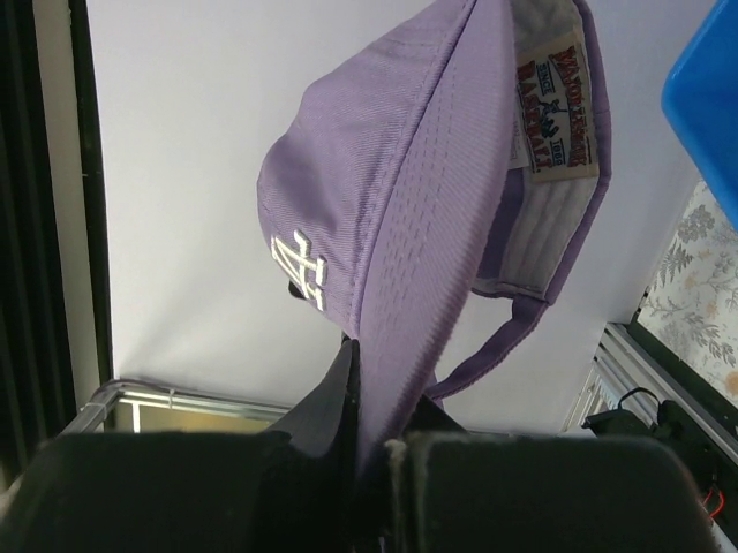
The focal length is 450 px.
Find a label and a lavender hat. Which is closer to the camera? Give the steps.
Label: pixel (555, 95), depth ≈ 14.3 cm
Lavender hat: pixel (421, 118), depth ≈ 10.9 cm
Depths: 10.9 < 14.3
Answer: lavender hat
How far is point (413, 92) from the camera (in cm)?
11.3
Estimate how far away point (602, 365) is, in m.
0.833
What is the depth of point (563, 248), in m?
0.156
